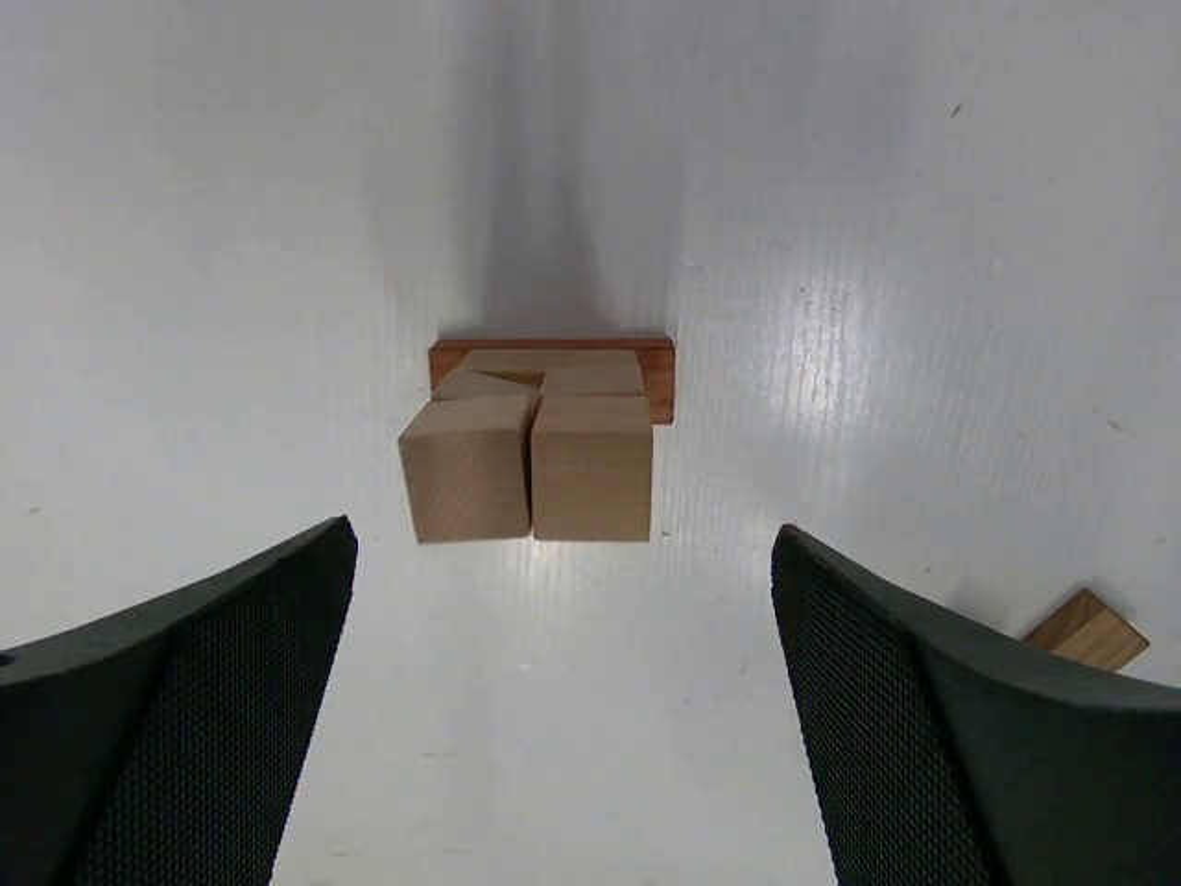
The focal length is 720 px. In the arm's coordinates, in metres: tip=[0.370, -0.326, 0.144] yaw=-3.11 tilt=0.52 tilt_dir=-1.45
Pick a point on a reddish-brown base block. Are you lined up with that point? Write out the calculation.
Reddish-brown base block: pixel (659, 381)
Spot straight below the gripper: (571, 477)
Offset right in the picture ≈ 0.024 m
Offset up in the picture ≈ -0.001 m
Picture right, in the arm's axes = (cos(yaw), sin(yaw)) = (cos(-3.11), sin(-3.11)) = (-1.000, -0.032)
Picture up, in the arm's axes = (-sin(yaw), cos(yaw)) = (0.032, -1.000)
Move = offset right × picture right + offset up × picture up = 0.024 × (-1.000, -0.032) + (-0.001) × (0.032, -1.000) = (-0.024, 0.000) m
Goal = tip + move = (0.370, -0.326) + (-0.024, 0.000) = (0.346, -0.326) m
Distance to move = √((-0.024)² + 0.000²) = 0.024 m
Lined up (within 0.02 m)? 0.024 ≥ 0.02, so no
